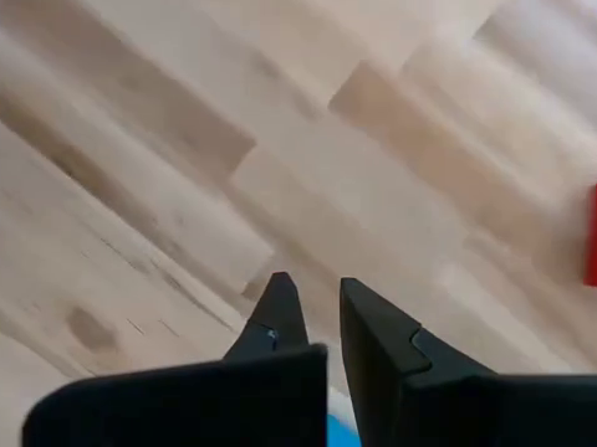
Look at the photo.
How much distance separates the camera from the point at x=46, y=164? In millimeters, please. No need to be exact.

248

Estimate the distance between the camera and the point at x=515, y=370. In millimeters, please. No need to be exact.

243

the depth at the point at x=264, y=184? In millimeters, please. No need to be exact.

247

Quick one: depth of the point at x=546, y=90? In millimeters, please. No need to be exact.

246

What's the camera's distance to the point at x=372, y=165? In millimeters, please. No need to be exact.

246

